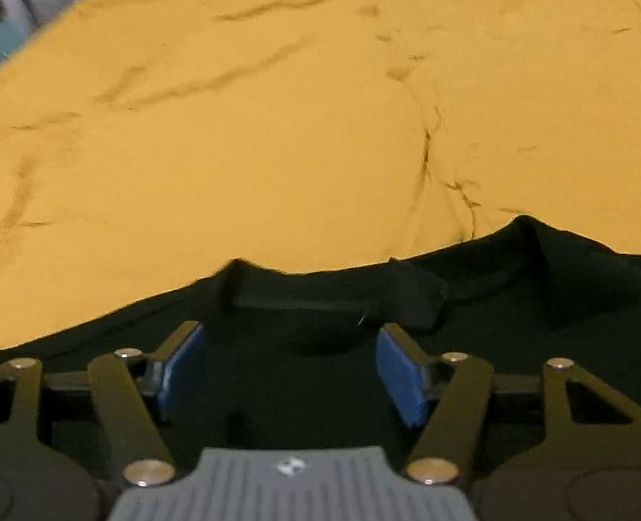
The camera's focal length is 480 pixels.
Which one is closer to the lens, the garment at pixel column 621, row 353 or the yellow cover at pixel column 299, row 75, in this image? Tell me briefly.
The garment.

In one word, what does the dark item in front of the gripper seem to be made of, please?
Fabric

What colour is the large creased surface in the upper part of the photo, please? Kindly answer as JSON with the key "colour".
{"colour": "yellow"}

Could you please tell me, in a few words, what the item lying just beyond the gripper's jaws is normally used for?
Wearing as clothing

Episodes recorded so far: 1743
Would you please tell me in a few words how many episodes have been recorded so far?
1743 episodes

